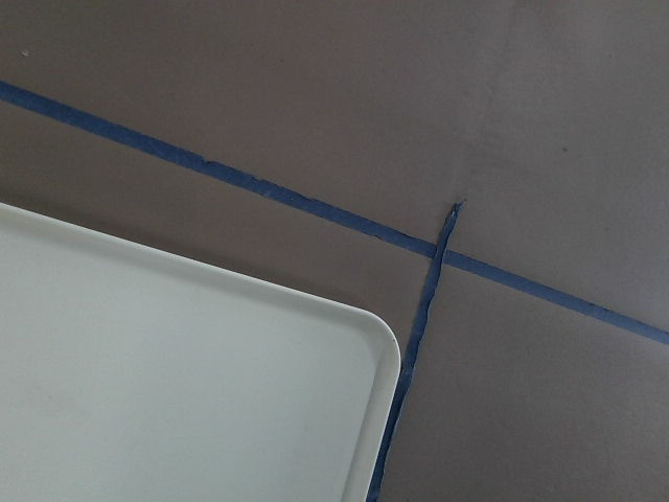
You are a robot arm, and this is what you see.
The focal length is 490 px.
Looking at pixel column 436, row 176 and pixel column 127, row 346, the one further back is pixel column 436, row 176.
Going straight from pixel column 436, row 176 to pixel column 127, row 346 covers 8.9 inches.
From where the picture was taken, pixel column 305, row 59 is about 12.3 inches away.
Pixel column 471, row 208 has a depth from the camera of 13.6 inches.
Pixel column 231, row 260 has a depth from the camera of 11.6 inches.
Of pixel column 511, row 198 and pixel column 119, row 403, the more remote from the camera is pixel column 511, row 198.
